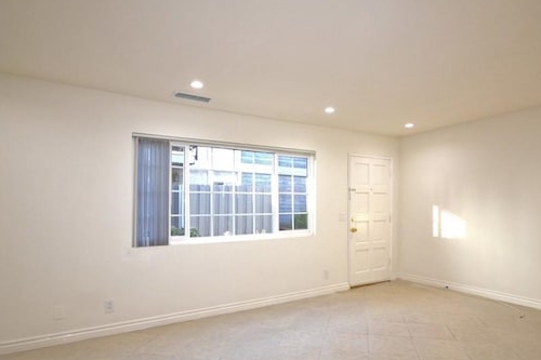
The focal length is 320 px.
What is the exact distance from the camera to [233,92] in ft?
11.3

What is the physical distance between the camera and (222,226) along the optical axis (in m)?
4.10

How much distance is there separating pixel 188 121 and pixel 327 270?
9.45ft

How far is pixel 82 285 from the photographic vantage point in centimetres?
321

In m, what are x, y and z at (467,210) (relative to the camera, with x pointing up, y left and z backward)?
(-0.46, -2.96, -4.54)

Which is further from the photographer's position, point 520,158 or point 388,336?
point 520,158

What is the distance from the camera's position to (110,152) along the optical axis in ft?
11.3

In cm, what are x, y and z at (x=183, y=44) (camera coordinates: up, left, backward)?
(101, 65, -249)

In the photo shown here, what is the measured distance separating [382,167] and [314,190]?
5.10 ft

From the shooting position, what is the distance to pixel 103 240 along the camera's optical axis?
131 inches

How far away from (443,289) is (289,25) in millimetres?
4512

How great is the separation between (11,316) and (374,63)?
3943 mm

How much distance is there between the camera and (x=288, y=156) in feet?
15.3

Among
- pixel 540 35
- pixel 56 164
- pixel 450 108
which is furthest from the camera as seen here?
pixel 450 108

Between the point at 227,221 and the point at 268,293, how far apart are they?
113cm

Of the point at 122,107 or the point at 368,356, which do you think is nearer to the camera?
the point at 368,356

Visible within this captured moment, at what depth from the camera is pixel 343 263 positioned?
15.9 feet

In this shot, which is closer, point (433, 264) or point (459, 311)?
point (459, 311)

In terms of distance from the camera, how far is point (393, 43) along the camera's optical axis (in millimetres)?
2373

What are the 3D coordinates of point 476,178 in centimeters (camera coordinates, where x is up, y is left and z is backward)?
(1, -303, -448)

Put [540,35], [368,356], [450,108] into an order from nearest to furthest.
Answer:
[540,35] < [368,356] < [450,108]

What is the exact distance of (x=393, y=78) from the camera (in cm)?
300

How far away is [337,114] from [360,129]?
0.98 meters
